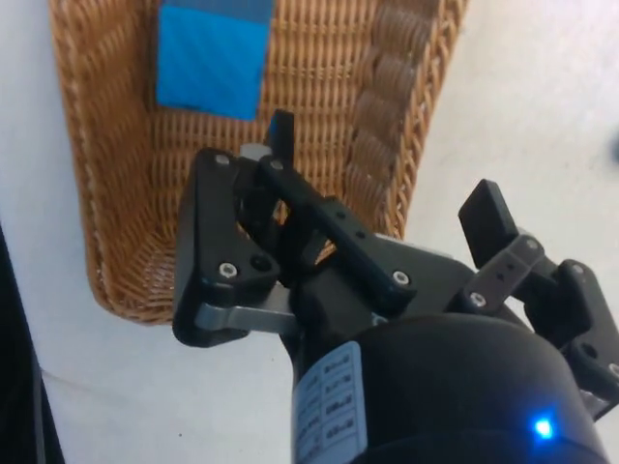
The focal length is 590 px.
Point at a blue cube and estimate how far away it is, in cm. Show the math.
Pixel: (214, 58)
Opposite edges: (158, 46), (265, 61)
Span in pixels = √((265 - 158)² + (61 - 46)²) = 108 px
Physical span ≈ 5.0 cm
Depth = focal length × physical span / span in pixels = 590 × 5.0 / 108 = 27.3 cm
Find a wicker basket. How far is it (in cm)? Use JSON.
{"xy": [107, 193], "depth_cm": 34.2}
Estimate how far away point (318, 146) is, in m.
0.369
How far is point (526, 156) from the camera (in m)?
0.395
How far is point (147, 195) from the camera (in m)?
0.388
